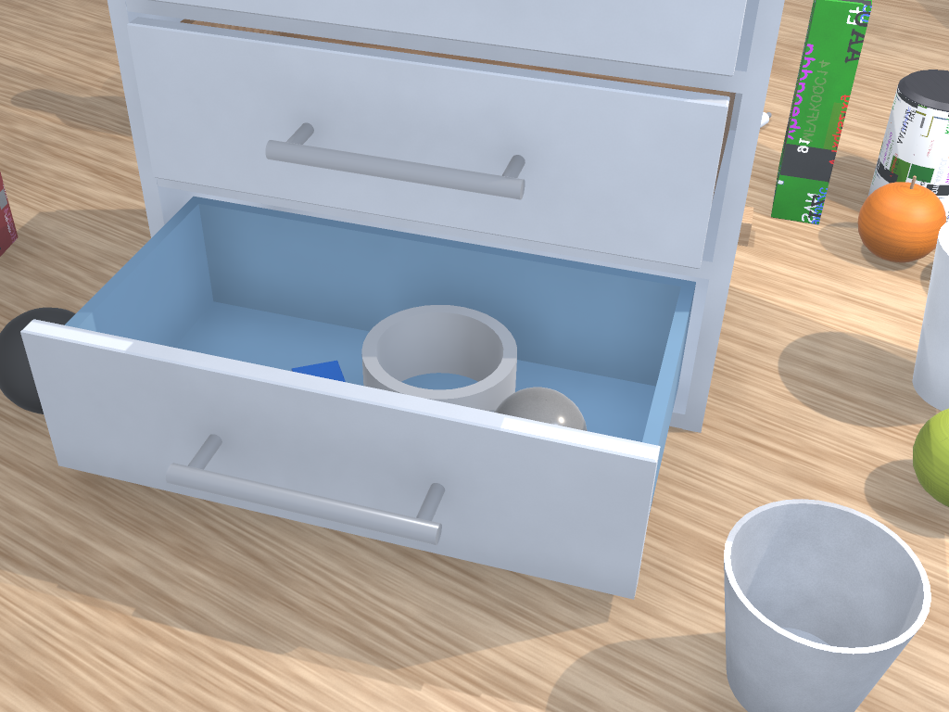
[request] From the camera, how far is the cup located at (818, 600)? (in cm)
[reply] It's roughly 55.9 cm from the lens.
[request] From the camera, how far is pixel (761, 646)? (in cm)
[reply] It's roughly 49.1 cm from the lens.
[request] From the camera, how far is pixel (185, 591)? (in cm)
[reply] It's roughly 58.8 cm from the lens.
[request] From the camera, how far is pixel (921, 379)? (in cm)
[reply] It's roughly 72.4 cm from the lens.
[request] From the camera, how far is pixel (462, 410)? (in cm)
[reply] It's roughly 53.9 cm from the lens.
[request] From the camera, how far is pixel (583, 91)? (in cm)
[reply] It's roughly 57.3 cm from the lens.
